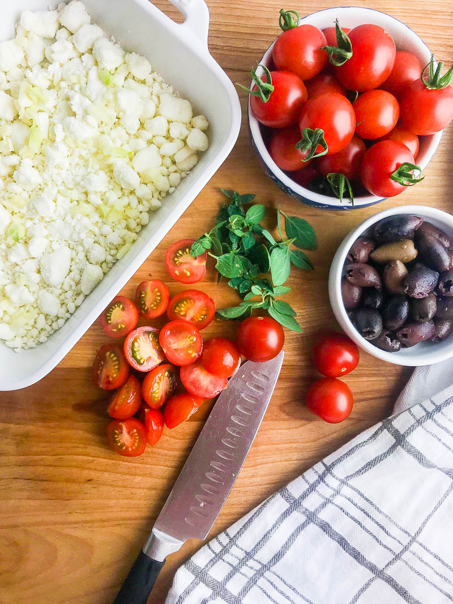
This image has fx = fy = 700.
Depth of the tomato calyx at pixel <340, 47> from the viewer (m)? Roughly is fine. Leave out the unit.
0.37
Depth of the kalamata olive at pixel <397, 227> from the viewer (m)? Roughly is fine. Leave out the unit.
0.41
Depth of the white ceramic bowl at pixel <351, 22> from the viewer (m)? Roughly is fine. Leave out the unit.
0.40
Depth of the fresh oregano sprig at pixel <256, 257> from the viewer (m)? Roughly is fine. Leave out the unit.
0.44
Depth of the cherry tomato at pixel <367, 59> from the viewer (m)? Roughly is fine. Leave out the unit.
0.37
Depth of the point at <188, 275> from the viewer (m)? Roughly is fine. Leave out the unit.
0.43
